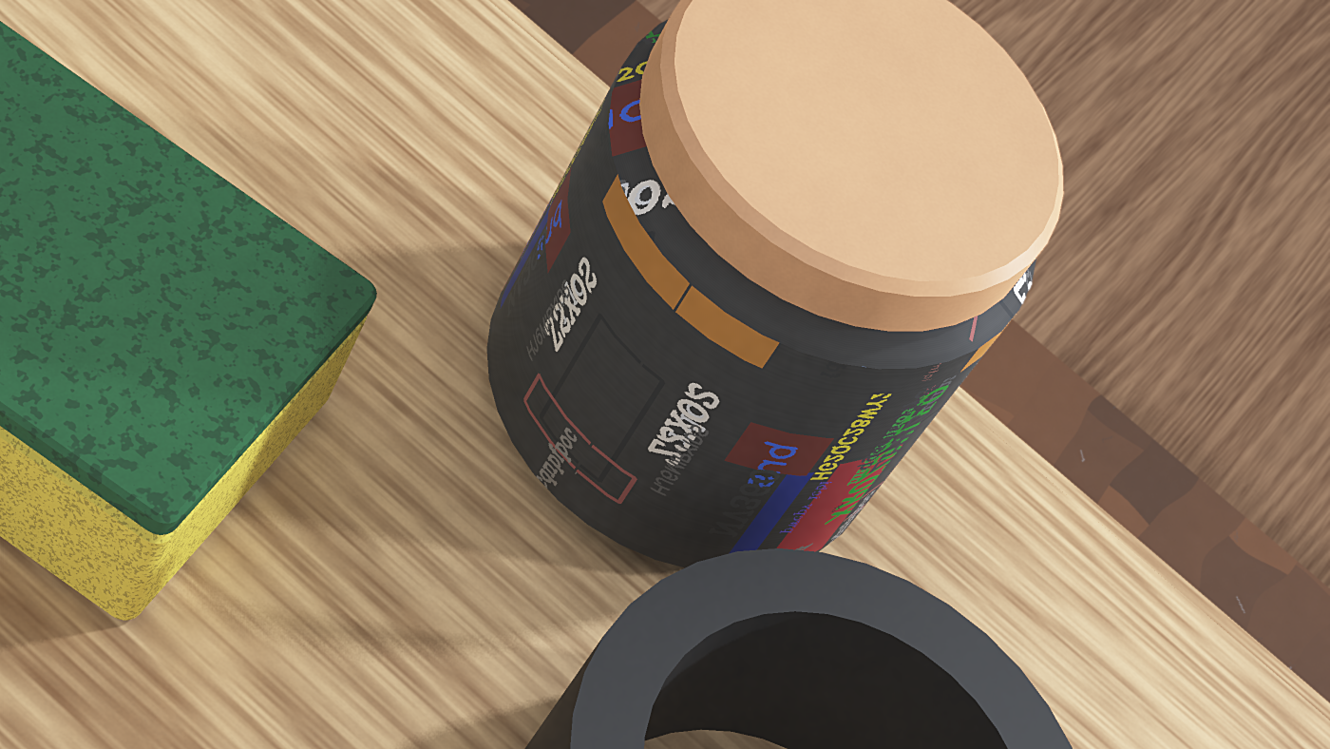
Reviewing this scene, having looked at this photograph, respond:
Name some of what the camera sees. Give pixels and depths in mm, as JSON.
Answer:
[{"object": "jar", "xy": [770, 269], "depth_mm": 487}]

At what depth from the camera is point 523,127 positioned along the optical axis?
24.20 inches

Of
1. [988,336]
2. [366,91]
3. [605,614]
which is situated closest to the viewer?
[988,336]

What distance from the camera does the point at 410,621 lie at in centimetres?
53.0

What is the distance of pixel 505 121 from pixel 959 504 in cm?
13.3

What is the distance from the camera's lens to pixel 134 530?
0.484 m

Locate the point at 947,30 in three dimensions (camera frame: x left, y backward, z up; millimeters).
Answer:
(-55, -529, 67)

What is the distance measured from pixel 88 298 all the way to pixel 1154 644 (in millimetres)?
245

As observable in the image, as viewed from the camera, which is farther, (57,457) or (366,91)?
(366,91)

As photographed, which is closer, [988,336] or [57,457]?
[57,457]

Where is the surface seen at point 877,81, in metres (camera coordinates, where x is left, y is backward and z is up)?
(-0.040, -0.514, 0.055)

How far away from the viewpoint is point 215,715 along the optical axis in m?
0.503

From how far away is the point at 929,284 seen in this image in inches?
19.25

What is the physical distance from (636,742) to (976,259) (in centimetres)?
10.8

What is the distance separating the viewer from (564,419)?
1.765 feet

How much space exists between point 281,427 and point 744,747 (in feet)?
0.368

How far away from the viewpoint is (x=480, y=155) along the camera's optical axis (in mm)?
605

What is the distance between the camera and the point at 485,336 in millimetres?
577
